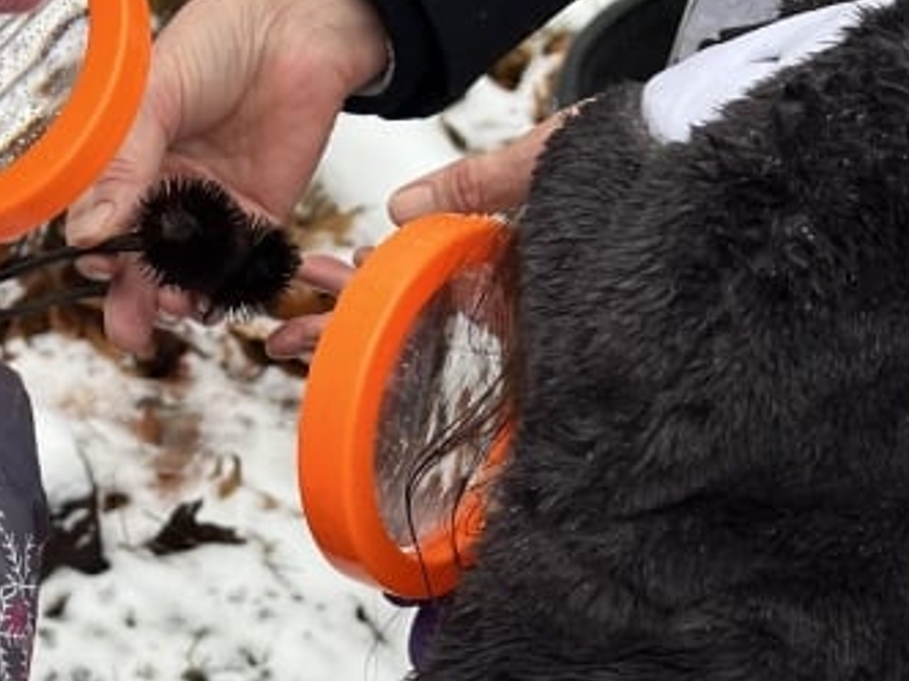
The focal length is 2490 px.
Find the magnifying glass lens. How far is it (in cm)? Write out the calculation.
Location: (442, 406)
Edge pixels: (403, 542), (483, 263)
Apparent span = √((483 - 403)² + (542 - 263)²) = 290 px
Actual span ≈ 8.6 cm
Depth = focal length × actual span / apparent span = 2490 × 8.6 / 290 = 73.8 cm
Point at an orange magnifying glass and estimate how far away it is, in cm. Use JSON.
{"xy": [23, 110], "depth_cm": 91.4}
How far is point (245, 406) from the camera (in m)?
1.328
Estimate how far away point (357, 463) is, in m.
0.714
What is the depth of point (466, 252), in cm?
71.9
